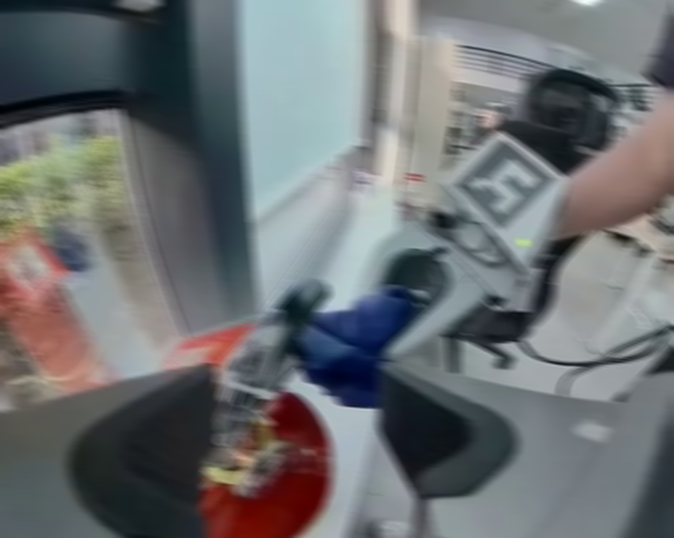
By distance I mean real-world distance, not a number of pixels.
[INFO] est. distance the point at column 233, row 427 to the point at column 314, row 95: 91.1 cm
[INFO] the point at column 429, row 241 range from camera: 21.5 cm
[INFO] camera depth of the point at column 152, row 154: 19.5 cm
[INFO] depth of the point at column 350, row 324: 20.0 cm
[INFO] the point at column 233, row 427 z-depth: 11.0 cm
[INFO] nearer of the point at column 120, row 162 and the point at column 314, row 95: the point at column 120, row 162
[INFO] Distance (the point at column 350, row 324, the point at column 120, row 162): 31.2 cm
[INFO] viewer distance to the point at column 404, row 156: 248.6 cm
